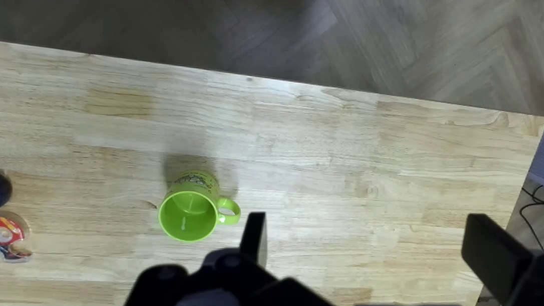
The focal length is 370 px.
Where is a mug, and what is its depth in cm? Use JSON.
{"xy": [188, 213], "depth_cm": 62.6}
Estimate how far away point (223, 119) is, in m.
0.59
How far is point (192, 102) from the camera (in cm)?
57.8
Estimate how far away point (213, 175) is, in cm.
62.6
